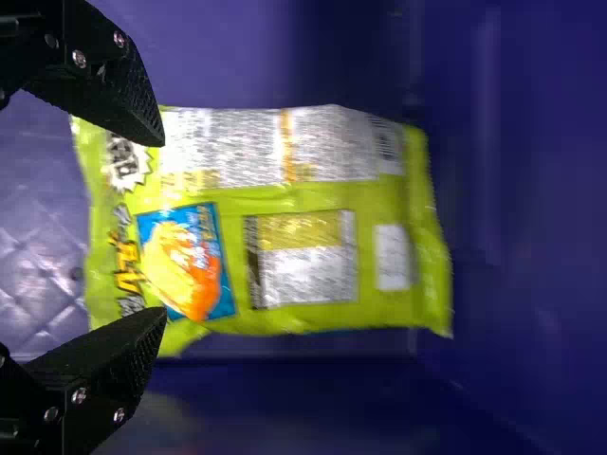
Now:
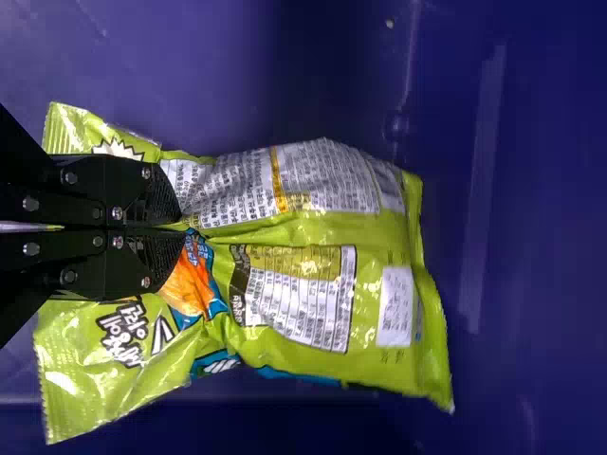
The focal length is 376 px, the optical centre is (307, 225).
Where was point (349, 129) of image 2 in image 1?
[363, 108]
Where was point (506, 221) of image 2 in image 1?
[508, 158]
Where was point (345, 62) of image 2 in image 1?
[355, 49]
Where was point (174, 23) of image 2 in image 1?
[205, 28]
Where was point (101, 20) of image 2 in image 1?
[146, 31]
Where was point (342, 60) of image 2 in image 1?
[353, 47]
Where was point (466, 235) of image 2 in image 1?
[475, 181]
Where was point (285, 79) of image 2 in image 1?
[303, 68]
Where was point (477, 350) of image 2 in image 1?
[493, 279]
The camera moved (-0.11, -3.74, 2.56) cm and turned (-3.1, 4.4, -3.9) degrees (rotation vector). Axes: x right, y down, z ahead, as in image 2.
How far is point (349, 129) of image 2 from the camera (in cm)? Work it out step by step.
In image 1: (363, 108)
Lens distortion: small
Without the rotation = (363, 108) rotated by (3.1, -4.4, 3.9) degrees = (343, 90)
Parallax in y = 90 - 129 = -39 px
Pixels from centre = 90 - 225 = -135 px
Depth = (focal length × move down - pixels from centre × move ahead) / parallax = (376 × (-3.74) - (-135) × 2.56) / (-39) = (-1406.24 - (-345.6)) / (-39) = -1060.64 / (-39) = 27.2 cm
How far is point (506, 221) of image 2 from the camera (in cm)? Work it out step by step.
In image 1: (508, 158)
Lens distortion: small
Without the rotation = (508, 158) rotated by (3.1, -4.4, 3.9) degrees = (479, 152)
Parallax in y = 152 - 221 = -69 px
Pixels from centre = 152 - 225 = -73 px
Depth = (focal length × move down - pixels from centre × move ahead) / parallax = (376 × (-3.74) - (-73) × 2.56) / (-69) = (-1406.24 - (-186.88)) / (-69) = -1219.36 / (-69) = 17.7 cm
